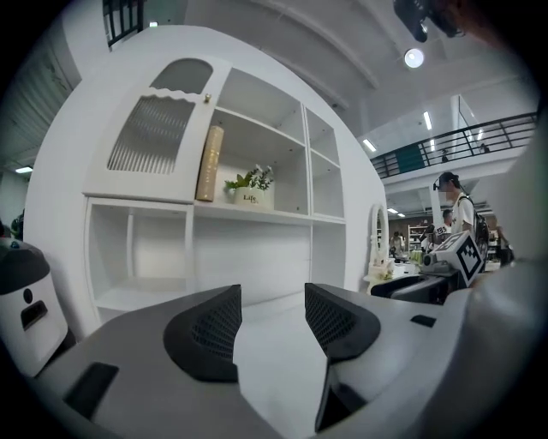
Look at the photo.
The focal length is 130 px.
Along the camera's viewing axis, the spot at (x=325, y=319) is 64 millimeters out.
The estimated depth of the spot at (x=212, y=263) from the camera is 540 millimeters.
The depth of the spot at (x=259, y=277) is 643 millimeters.
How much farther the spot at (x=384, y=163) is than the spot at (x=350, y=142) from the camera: 2102 millimeters.
